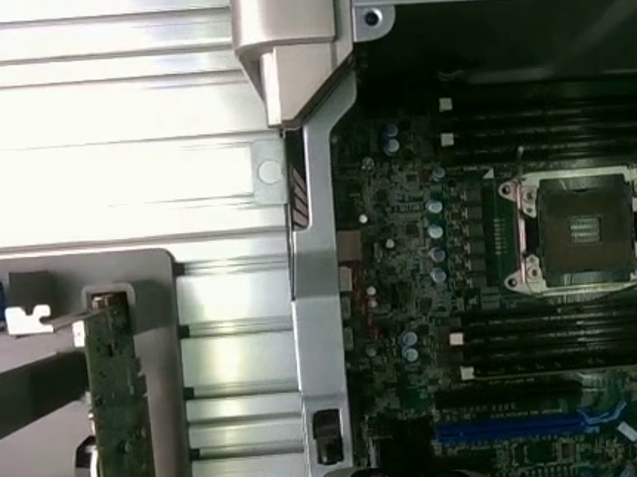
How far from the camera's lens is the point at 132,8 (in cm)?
37.8

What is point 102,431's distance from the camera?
294mm

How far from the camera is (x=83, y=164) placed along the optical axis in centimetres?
37.9

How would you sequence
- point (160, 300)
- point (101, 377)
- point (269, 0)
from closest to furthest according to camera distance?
point (269, 0) → point (101, 377) → point (160, 300)

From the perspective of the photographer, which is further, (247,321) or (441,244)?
(247,321)

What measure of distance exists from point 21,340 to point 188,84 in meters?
0.19

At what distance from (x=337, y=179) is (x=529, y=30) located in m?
0.14

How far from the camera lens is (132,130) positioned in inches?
14.83

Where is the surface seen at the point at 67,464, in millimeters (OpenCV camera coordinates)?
(-157, 142, 370)

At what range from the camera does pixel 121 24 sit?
0.38 meters

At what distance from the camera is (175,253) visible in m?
0.37

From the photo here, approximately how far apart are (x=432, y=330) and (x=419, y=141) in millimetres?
114

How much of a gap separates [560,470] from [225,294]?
0.23 m

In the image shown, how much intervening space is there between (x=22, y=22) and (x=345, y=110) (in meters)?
0.27

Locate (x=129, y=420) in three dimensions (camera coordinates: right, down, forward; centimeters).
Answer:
(-10.3, 10.0, 32.3)

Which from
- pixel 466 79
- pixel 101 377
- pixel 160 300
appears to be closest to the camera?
pixel 101 377

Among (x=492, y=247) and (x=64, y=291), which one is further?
(x=64, y=291)

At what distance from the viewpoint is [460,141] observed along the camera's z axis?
1.116 ft

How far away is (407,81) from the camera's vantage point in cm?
33.2

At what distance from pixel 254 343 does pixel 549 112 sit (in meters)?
0.23

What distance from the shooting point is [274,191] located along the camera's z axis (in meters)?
0.37

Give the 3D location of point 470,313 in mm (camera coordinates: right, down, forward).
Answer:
(92, 45, 343)
